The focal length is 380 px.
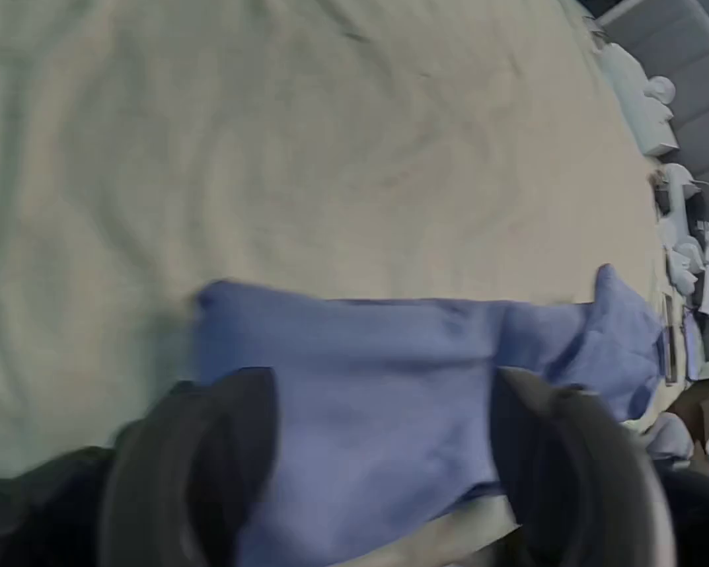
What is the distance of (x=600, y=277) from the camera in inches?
11.02

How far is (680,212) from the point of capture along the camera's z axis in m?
0.586

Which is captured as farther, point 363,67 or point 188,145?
point 363,67

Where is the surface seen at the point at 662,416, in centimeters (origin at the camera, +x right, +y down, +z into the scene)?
(44.4, 22.7, 41.9)

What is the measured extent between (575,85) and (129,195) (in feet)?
2.217

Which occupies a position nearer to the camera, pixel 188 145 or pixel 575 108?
pixel 188 145

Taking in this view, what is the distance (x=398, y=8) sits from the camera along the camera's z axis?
290 mm

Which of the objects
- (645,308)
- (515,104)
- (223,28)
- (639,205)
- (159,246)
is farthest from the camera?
(639,205)

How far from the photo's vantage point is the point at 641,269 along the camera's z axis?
1.551 feet

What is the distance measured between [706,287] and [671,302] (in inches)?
8.25

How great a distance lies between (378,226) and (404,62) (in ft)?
0.517

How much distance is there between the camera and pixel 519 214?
31.1 centimetres

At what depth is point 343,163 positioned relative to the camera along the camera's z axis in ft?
0.732

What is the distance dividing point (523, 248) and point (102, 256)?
0.305 m

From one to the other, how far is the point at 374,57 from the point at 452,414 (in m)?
0.260

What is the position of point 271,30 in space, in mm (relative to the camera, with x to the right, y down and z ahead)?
(-60, -167, 210)

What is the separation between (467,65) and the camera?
12.88 inches

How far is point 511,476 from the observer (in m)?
0.093

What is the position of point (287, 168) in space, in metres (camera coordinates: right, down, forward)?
(-0.039, -0.064, 0.202)

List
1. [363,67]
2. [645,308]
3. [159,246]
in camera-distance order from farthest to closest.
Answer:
[645,308], [363,67], [159,246]

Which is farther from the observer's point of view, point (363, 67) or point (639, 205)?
point (639, 205)

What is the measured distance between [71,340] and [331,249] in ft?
0.458

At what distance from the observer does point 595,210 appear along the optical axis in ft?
1.371
